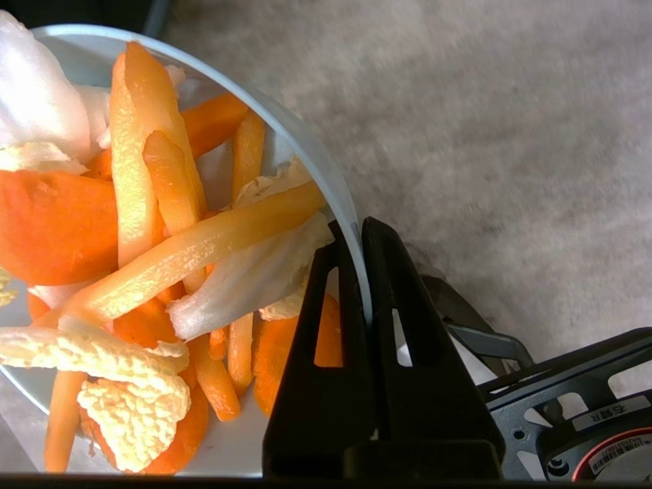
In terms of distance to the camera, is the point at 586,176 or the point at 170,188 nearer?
the point at 170,188

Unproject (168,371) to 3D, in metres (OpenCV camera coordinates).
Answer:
(-0.039, 0.031, 0.106)

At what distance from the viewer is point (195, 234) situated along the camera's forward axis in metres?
0.110

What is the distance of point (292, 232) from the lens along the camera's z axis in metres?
0.117

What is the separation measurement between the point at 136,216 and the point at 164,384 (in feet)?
0.141

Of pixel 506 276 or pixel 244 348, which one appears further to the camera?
pixel 506 276

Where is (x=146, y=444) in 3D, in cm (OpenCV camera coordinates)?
(-4.7, 5.2, 11.3)

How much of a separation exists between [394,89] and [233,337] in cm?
61.6

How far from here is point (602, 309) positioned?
0.762m

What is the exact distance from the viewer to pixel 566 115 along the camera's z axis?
0.653 m

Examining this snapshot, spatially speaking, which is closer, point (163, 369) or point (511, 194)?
point (163, 369)

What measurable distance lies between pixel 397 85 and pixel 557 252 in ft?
1.277

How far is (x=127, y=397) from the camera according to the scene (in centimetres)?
10.9

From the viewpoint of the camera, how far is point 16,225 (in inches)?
4.15

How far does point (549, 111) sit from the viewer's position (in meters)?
0.655

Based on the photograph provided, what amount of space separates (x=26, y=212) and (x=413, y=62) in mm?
639

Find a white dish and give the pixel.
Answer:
[295,146]

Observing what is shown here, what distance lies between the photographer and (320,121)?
70.0 cm
